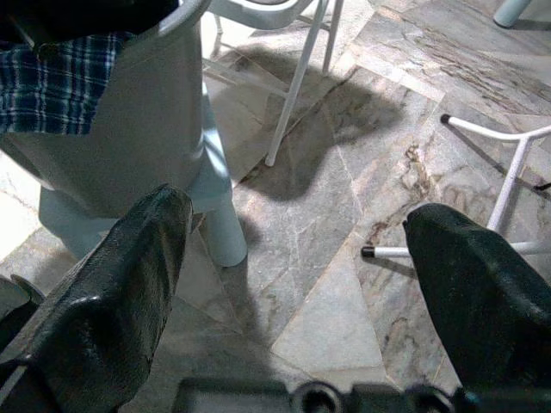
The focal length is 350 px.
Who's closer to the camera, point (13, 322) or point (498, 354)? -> point (498, 354)
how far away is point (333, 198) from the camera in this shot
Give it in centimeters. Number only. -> 90.5
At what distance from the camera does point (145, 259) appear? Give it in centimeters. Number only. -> 6.9
